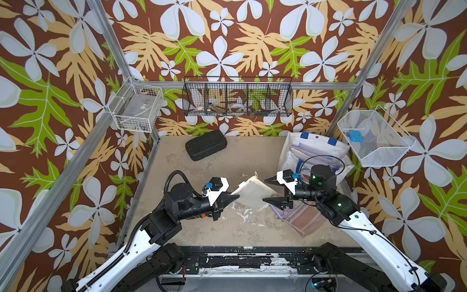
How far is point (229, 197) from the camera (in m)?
0.569
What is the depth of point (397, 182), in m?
0.727
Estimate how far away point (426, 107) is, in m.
0.618
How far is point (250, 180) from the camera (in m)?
0.563
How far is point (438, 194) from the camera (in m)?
0.573
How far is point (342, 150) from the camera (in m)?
0.905
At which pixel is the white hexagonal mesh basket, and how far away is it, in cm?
(384, 143), 78.7 cm
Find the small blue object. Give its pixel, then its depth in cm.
(354, 136), 87.3 cm
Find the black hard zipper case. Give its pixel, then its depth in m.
(215, 140), 1.143 m
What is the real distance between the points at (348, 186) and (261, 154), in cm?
54.3
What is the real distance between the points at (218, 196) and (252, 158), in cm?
63.5
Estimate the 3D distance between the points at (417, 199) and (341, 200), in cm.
36.7
